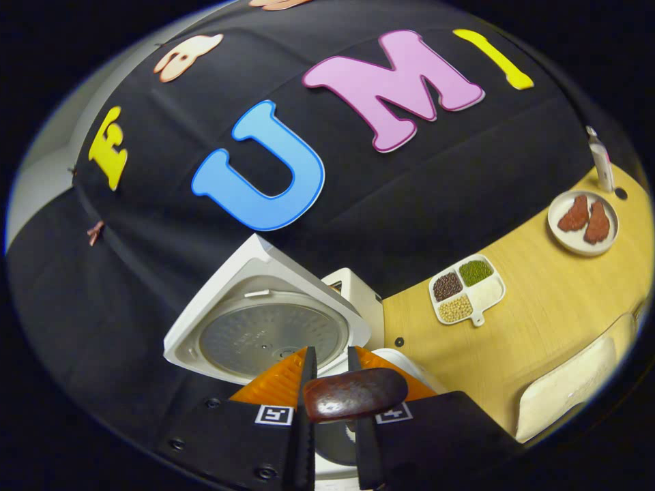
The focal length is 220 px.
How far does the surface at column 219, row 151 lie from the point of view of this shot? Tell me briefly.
Roughly 448 millimeters.
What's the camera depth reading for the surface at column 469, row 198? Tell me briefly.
Looks like 460 millimeters.
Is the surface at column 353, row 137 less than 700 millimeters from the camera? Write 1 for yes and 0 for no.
1
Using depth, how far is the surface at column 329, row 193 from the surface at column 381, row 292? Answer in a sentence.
I get 363 millimeters.
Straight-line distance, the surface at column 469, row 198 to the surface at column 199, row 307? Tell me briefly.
approx 595 millimeters
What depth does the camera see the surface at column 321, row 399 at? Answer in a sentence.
That's 64 millimeters.
